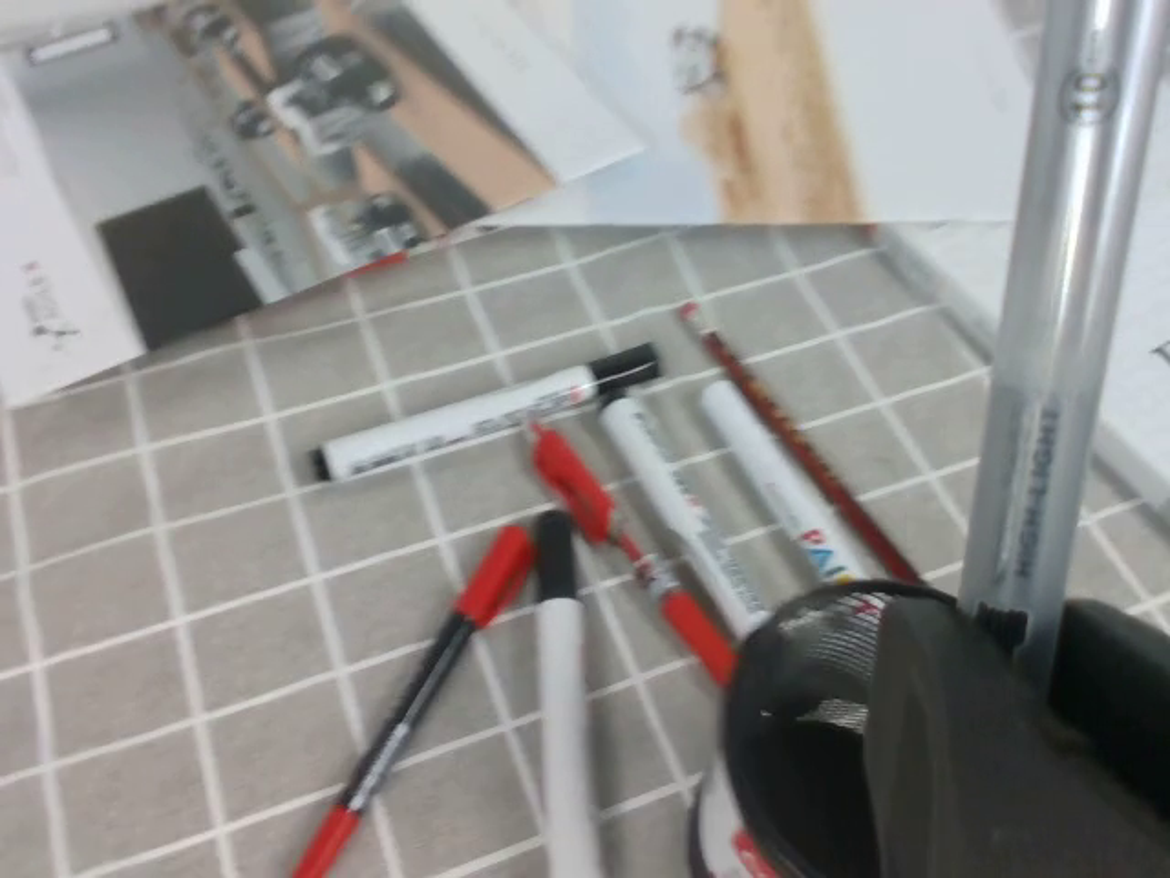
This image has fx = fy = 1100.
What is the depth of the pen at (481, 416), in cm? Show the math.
True size ≈ 14.4 cm
Opposite edges: (315, 467), (658, 362)
Apparent size = √((658 − 315)² + (467 − 362)²) = 359 px
Distance from the camera = focal length × true size / apparent size = 1100 × 14.4 / 359 = 44.1 cm
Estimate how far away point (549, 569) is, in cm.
39.8
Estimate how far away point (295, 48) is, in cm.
54.2
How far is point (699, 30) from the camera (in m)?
0.566
